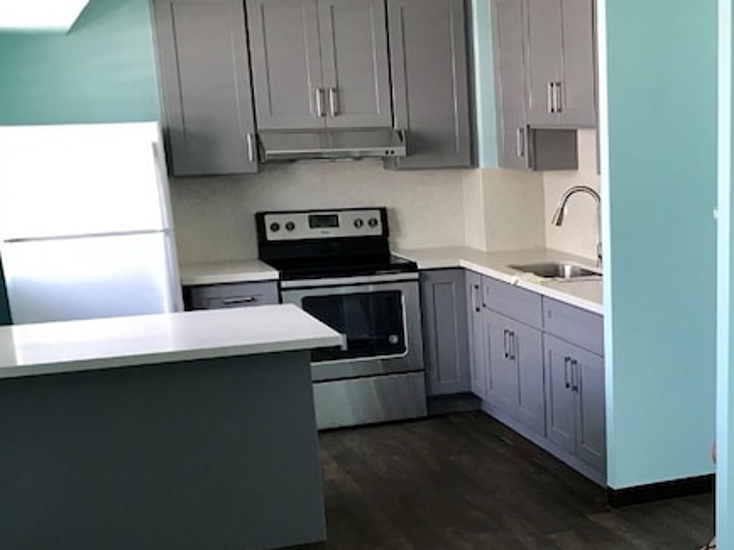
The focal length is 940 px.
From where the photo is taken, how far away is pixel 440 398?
5.36m

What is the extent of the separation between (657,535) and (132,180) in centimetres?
278

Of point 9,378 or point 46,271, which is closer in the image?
point 9,378

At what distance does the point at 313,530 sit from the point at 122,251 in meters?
1.62

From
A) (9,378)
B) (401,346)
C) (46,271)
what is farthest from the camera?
(401,346)

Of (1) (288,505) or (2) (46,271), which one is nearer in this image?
(1) (288,505)

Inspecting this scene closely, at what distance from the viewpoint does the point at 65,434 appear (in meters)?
3.46

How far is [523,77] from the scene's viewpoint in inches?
187

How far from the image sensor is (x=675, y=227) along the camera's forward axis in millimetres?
3774

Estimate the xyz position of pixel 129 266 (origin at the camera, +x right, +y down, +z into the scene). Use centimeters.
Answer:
(-111, -4, 447)

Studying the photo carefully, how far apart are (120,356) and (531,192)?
3019 mm

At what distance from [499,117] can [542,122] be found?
60 cm

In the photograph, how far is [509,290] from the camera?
4691 millimetres

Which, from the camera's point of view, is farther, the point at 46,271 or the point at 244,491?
the point at 46,271

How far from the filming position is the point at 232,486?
363 cm

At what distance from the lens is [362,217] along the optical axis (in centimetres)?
558

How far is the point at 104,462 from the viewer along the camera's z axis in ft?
11.5

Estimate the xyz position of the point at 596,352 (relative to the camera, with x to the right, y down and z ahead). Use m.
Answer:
(0.97, 0.33, 3.94)

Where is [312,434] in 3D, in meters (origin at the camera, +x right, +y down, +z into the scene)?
(-0.21, 0.62, 3.69)

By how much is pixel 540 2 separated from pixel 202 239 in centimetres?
226

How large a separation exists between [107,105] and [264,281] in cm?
120

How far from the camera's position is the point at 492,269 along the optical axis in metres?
4.85

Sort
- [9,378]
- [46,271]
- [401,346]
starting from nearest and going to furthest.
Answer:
1. [9,378]
2. [46,271]
3. [401,346]
